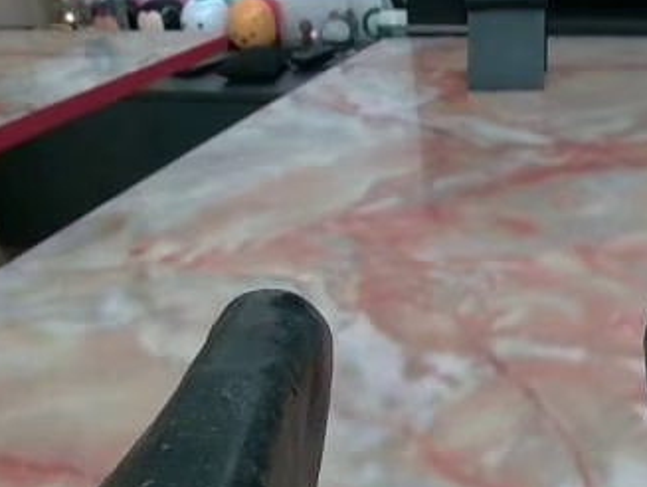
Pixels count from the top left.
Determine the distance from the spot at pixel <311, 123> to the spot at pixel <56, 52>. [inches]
19.4
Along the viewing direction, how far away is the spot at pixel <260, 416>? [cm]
7.1
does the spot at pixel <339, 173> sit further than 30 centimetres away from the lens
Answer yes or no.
yes
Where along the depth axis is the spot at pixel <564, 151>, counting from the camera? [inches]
20.4
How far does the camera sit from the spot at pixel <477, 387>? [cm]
28.8
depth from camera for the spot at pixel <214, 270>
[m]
0.408
